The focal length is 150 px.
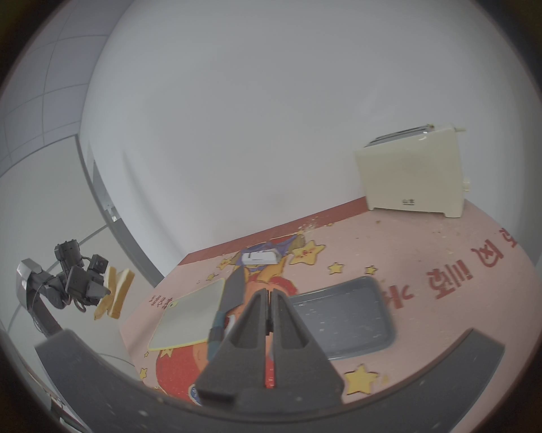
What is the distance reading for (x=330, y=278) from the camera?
0.917 feet

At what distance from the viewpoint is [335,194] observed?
43.1 centimetres

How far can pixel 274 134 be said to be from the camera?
402mm

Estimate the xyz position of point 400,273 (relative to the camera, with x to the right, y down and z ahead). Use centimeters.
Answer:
(20.5, 9.0, 17.4)

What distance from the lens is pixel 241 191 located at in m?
0.532

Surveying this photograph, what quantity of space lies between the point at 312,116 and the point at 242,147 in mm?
241

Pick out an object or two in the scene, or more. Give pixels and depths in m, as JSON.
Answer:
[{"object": "grey plate", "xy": [344, 322], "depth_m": 0.178}]

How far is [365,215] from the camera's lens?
0.350 meters

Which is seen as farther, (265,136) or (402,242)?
(265,136)

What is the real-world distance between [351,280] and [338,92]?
1.479ft

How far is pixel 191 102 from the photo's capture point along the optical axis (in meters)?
0.414

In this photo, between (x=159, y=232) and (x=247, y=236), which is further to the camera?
(x=159, y=232)

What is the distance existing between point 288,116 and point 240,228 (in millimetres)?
459

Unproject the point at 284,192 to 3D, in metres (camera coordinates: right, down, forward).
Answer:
(0.045, -0.083, 0.483)

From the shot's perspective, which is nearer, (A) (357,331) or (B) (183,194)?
(A) (357,331)

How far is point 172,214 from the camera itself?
74.7 cm

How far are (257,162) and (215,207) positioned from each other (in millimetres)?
283

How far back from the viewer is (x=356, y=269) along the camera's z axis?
0.250 m
